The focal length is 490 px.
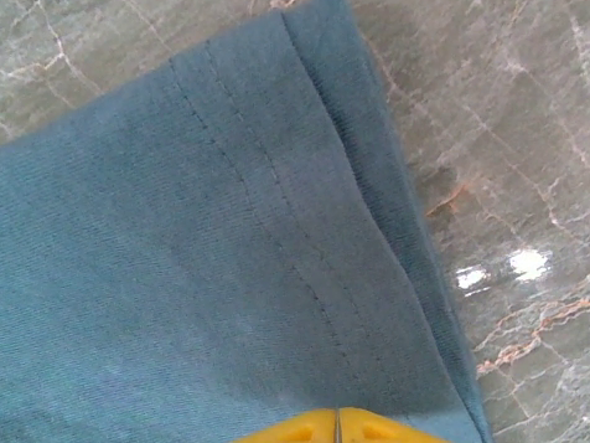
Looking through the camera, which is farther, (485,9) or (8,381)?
(8,381)

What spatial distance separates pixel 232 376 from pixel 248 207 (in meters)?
0.04

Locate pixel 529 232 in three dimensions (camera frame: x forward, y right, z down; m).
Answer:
(0.097, 0.049, 0.002)

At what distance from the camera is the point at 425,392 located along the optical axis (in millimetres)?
100

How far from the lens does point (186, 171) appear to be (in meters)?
0.09

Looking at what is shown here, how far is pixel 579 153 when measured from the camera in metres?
0.09

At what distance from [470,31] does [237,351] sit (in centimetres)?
7.7

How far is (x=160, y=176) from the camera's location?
0.09 metres

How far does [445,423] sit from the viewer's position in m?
0.10

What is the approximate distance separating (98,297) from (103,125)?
3.4 cm

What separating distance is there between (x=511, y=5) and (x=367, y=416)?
7.7 centimetres

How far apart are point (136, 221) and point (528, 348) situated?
0.09m

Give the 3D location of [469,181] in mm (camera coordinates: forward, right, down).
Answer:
(95, 35, -8)

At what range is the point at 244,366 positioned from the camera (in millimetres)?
101

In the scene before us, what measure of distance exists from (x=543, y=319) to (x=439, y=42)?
0.06m

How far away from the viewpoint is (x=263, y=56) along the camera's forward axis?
8.3cm

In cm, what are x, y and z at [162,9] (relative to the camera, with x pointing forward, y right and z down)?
(9.1, -2.3, -3.8)

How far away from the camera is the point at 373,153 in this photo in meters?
0.09

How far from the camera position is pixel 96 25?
0.09m
